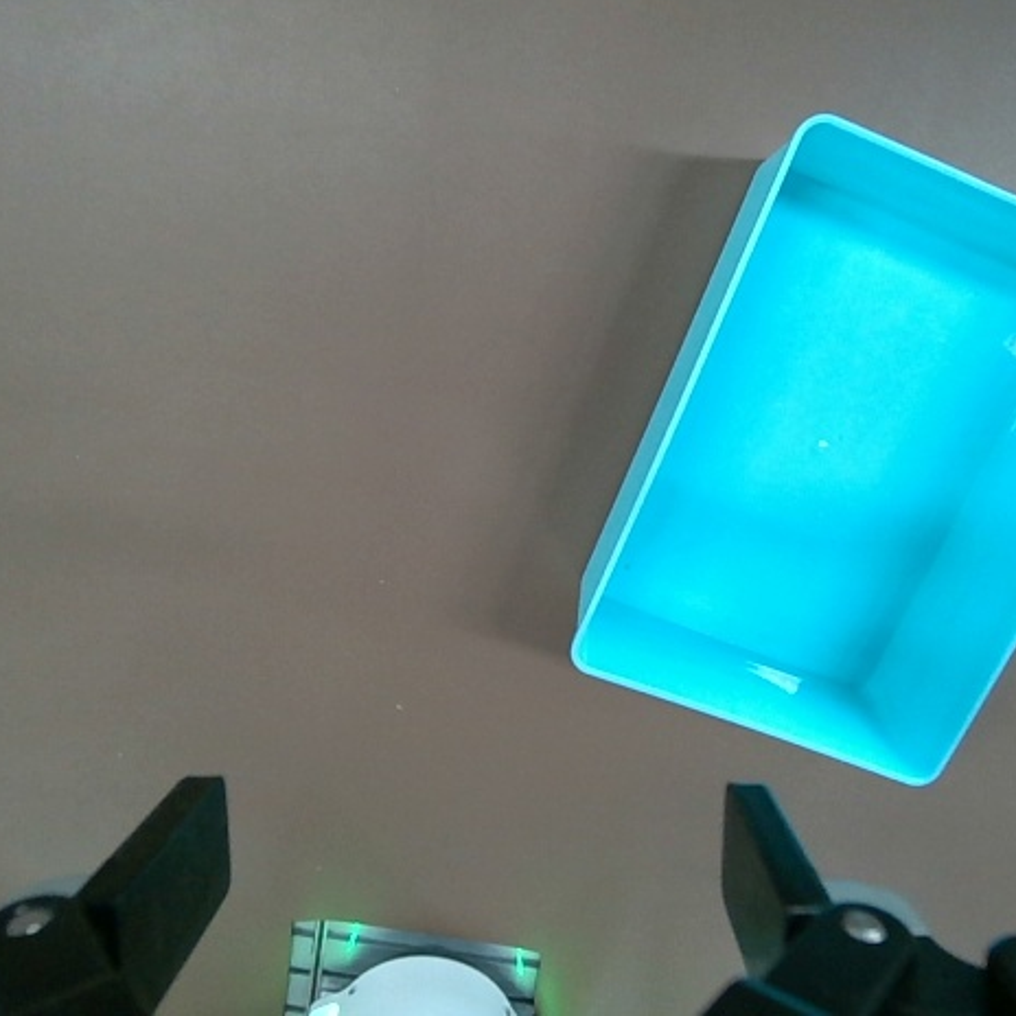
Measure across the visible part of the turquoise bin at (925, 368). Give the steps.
Actual size ≈ 31.4 cm
Edges: (767, 732), (1006, 194)
Size in the image = √((1006 - 767)² + (732 - 194)²) = 589 px
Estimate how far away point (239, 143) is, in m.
0.502
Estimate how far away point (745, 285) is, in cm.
52.6
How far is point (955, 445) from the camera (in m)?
0.551
